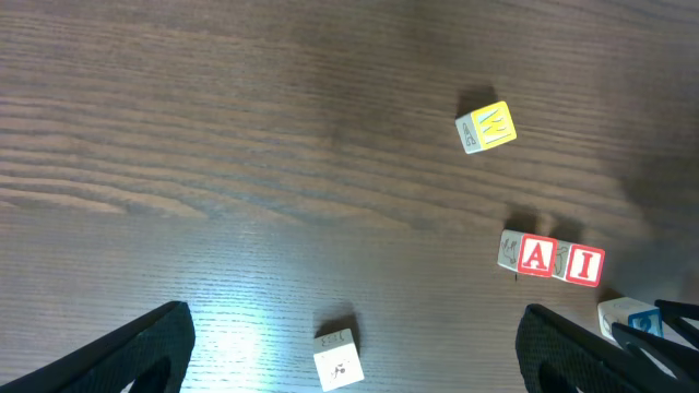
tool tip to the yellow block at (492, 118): 22cm
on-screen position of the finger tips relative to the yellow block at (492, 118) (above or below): below
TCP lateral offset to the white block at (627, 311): right by 22cm
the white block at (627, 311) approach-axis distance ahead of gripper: 14cm
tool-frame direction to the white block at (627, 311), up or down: down
